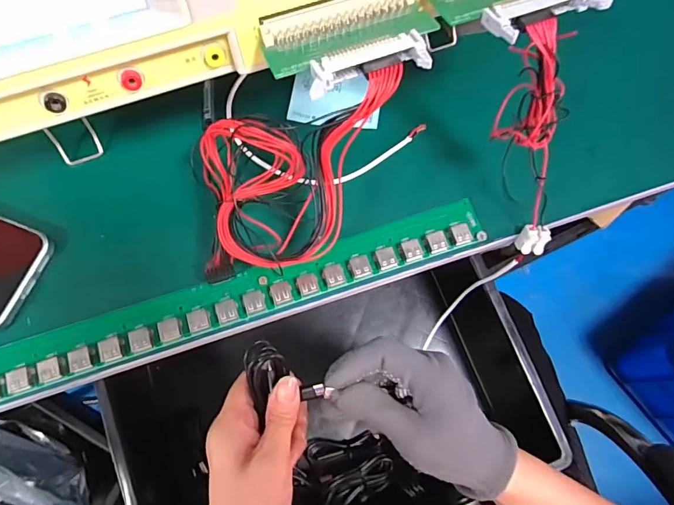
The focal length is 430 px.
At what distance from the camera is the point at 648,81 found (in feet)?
3.585

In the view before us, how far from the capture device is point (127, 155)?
0.357 meters

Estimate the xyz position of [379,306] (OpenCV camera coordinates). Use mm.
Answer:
(49, 63, 502)

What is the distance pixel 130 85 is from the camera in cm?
24.9

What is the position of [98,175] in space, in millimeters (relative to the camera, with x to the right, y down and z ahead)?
(-193, -62, 348)

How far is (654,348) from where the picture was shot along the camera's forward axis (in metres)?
0.955

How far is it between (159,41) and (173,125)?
0.136 m

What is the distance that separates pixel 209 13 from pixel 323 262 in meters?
0.173

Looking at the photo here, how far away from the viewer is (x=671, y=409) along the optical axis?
1.002 m

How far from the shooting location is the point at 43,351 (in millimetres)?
296

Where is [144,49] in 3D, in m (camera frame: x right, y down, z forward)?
(-0.107, -0.113, 0.239)

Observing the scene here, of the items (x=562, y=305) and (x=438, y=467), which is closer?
(x=438, y=467)

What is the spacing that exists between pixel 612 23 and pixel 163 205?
134.2 centimetres

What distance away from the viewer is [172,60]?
25.1 centimetres

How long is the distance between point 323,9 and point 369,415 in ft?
0.816

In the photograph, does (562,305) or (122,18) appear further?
(562,305)

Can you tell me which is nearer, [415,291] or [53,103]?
[53,103]

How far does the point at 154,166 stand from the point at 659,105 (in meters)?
1.366

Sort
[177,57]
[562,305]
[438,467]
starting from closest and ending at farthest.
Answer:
[177,57] < [438,467] < [562,305]

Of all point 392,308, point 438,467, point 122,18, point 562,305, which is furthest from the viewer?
point 562,305

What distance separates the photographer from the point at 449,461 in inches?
11.03

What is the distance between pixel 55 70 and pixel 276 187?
0.452 feet

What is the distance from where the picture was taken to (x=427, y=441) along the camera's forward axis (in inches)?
11.07
